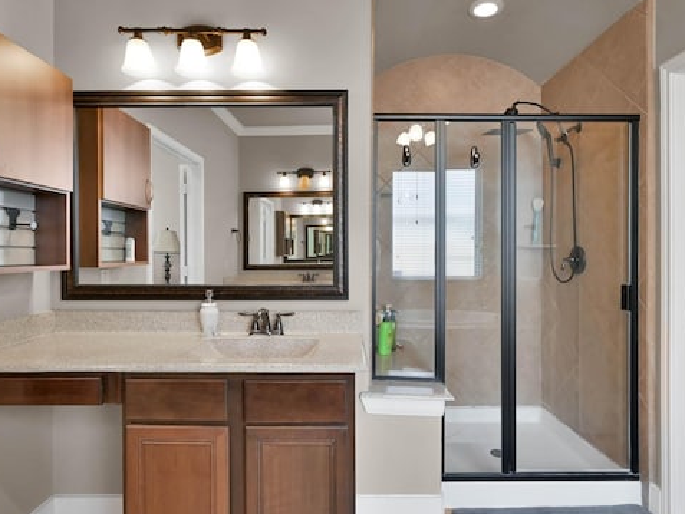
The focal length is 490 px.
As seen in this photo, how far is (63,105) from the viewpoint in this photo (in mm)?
2014

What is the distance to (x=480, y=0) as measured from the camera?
2.58m

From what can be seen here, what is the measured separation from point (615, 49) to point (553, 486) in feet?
7.19

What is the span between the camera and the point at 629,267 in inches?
92.0

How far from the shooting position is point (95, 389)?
164cm

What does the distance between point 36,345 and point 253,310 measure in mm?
856

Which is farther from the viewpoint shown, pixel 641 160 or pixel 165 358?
pixel 641 160

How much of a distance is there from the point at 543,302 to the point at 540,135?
34.0 inches

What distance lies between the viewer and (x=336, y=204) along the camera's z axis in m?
2.18

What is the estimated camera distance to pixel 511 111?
2.39 meters

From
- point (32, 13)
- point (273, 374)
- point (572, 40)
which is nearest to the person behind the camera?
point (273, 374)

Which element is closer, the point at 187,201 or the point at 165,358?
the point at 165,358

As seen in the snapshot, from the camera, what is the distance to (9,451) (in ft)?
6.38

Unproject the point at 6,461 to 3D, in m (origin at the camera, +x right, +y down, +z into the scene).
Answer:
(-1.32, 0.80, 1.92)

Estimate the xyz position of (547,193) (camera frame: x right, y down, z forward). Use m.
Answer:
(1.07, -0.33, 2.52)

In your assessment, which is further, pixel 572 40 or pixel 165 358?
pixel 572 40

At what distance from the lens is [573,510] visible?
7.45 ft

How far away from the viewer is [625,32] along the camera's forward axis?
7.83 feet

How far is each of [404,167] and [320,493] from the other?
1485 millimetres

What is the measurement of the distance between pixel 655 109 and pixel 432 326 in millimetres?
1425

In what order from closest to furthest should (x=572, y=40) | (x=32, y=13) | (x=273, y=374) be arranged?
(x=273, y=374), (x=32, y=13), (x=572, y=40)

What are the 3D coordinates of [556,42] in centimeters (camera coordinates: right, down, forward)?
(123, -124, 280)

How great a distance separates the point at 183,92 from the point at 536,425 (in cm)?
236
